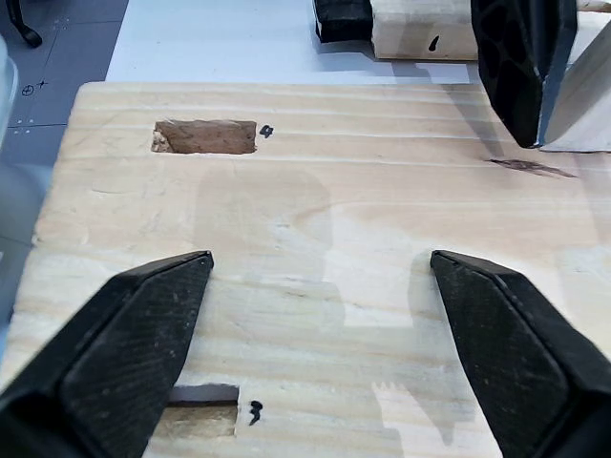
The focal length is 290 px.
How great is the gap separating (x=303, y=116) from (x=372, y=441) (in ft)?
0.406

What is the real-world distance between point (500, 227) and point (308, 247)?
7.3 centimetres

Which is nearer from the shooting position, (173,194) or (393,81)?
(173,194)

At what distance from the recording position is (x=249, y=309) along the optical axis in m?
0.101

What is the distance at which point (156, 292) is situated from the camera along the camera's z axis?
0.071 metres

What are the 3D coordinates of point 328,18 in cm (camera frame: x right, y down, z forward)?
(0.5, -11.2, 14.4)

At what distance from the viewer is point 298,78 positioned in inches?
6.23

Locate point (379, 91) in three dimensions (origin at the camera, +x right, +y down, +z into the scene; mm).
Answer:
(28, -68, 131)

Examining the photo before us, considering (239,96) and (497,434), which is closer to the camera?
(497,434)

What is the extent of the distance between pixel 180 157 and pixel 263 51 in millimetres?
89

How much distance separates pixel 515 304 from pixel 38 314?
5.65 inches

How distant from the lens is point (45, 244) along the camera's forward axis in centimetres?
10.8

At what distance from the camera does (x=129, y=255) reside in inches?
4.20

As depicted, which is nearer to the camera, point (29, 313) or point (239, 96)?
point (29, 313)

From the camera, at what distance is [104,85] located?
132mm

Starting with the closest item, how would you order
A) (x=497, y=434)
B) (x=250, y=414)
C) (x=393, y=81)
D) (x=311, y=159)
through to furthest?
1. (x=497, y=434)
2. (x=250, y=414)
3. (x=311, y=159)
4. (x=393, y=81)

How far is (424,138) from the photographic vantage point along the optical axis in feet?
0.405

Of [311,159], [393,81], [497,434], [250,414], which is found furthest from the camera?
[393,81]

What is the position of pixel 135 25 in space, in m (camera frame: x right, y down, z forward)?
(-0.110, -0.131, 0.173)

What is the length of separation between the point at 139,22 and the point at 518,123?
0.214 metres

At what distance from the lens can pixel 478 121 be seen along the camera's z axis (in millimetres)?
125

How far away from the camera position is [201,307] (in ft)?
0.331

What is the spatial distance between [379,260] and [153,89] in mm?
126
